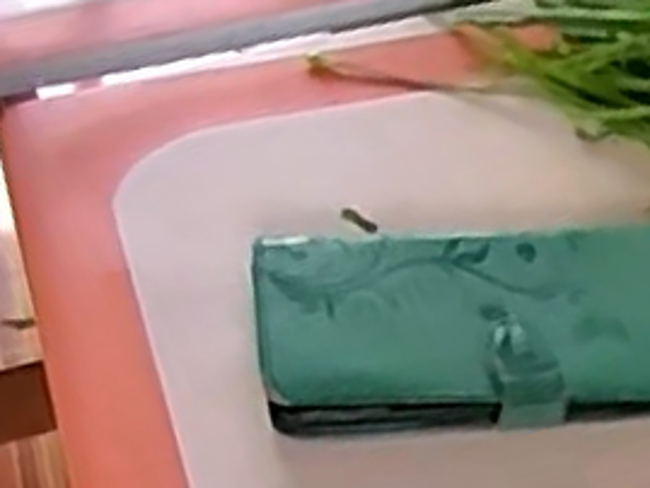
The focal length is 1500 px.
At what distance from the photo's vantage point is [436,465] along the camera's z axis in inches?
18.59

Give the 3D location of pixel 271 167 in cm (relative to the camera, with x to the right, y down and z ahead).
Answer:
(-2.0, -2.8, 55.9)

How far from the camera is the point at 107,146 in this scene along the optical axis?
0.562 meters

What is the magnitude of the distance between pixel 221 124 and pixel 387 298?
0.395 feet

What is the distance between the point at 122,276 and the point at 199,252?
0.029 meters

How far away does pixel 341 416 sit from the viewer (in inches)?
18.53

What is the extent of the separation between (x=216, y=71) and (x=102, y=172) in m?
0.075

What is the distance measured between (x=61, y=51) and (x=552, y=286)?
0.232m

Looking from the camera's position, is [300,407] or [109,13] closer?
[300,407]

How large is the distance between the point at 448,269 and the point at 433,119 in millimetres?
99

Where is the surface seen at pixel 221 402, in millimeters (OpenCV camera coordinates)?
(-34, 52, 489)

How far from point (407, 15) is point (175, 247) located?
6.75 inches

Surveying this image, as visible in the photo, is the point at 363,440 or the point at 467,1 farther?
the point at 467,1

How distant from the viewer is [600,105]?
57.4cm

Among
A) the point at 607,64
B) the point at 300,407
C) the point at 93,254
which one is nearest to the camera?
the point at 300,407

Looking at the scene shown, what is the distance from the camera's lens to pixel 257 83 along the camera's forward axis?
0.590 metres

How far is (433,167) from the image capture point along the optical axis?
568mm

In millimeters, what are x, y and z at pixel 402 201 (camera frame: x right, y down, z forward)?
(28, -16, 556)

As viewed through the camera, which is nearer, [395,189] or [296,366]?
[296,366]

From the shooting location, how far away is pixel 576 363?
0.480m

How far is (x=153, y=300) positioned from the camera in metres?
0.519

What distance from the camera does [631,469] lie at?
0.468m

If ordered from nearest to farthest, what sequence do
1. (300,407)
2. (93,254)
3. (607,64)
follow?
(300,407)
(93,254)
(607,64)
